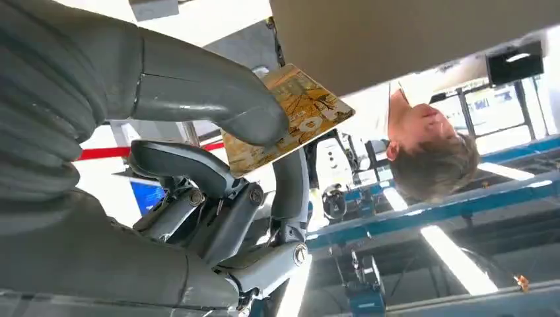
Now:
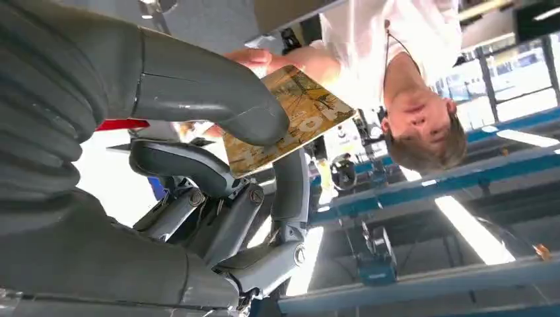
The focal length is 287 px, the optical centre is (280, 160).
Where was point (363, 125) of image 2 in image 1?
[353, 157]
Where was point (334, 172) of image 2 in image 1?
[325, 201]
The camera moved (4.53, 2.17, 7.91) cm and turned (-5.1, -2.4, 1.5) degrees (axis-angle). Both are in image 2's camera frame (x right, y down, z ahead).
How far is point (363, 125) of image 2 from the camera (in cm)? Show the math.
Match in image 1: (353, 157)
Lens distortion: small
Without the rotation = (353, 157) rotated by (5.1, 2.4, -1.5) degrees = (366, 129)
Disparity in y = 129 − 125 = 4 px, too small to triangulate
Depth ≈ 221.5 cm
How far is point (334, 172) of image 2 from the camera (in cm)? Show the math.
Match in image 1: (325, 201)
Lens distortion: small
Without the rotation = (325, 201) rotated by (5.1, 2.4, -1.5) degrees = (338, 174)
Disparity in x = 338 − 334 = 4 px, too small to triangulate
Depth ≈ 224.8 cm
